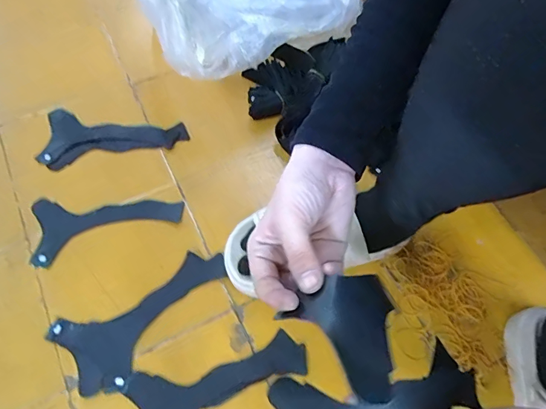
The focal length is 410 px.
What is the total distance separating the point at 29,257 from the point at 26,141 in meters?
0.18

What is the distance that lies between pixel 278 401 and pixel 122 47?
628mm

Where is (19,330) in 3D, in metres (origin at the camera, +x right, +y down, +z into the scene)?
(-0.296, 0.147, 0.490)

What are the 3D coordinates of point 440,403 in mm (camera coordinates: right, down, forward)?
(134, 159, 323)

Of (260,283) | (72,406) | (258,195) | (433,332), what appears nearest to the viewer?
(260,283)

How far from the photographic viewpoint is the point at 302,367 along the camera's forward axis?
1.531 ft

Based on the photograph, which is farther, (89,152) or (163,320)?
(89,152)

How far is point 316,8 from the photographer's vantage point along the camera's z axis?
1.917 feet

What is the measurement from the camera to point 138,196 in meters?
0.57

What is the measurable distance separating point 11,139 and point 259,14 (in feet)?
1.29

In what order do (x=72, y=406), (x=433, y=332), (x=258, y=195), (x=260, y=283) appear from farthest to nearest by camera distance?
(x=258, y=195) > (x=433, y=332) > (x=72, y=406) > (x=260, y=283)

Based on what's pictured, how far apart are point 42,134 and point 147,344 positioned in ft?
1.14

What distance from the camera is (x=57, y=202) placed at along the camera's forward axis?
56.1 cm

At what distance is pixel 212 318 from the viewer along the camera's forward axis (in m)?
0.50

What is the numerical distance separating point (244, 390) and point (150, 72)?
50.0cm

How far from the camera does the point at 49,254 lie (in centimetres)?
52.4

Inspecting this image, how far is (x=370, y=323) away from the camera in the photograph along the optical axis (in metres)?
0.24

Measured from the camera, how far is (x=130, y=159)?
23.56 inches

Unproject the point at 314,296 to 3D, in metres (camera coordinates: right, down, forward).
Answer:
(0.026, 0.057, 0.255)

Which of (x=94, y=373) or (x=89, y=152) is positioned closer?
(x=94, y=373)

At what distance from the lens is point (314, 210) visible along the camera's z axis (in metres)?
0.29

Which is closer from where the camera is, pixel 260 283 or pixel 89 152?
pixel 260 283

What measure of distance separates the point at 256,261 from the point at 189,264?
252mm
